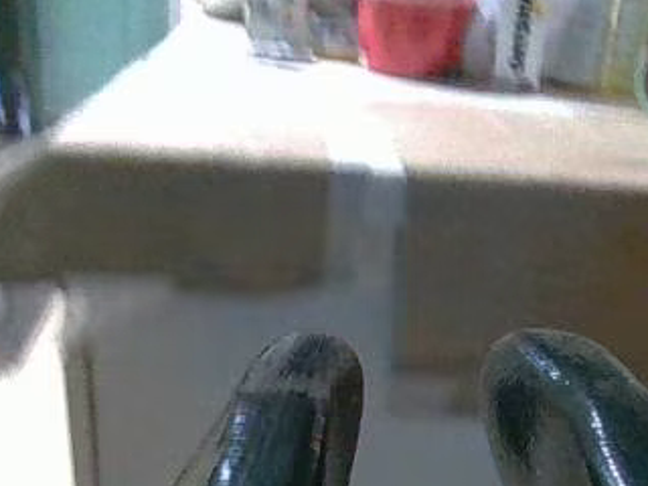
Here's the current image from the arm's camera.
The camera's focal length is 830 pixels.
**Less than 60 centimeters between the lens and the point at [618, 114]?**
No

**what depth is the point at [580, 140] at
I need it in cm.**
64.0 centimeters

**How far into the scene is the point at [594, 440], counting from the camera? I need it in cm.**
7.0 centimeters

**Distance of the point at [533, 104] from the lens? I need it in cm.**
76.7 centimeters

**Compute the depth of the point at [578, 177] in camera coordinates. I need it in cm.**
53.5 centimeters

**Estimate how far the point at [363, 167] lies from the point at [618, 114] in the physical scene. I need it in cm.**
34.7 centimeters

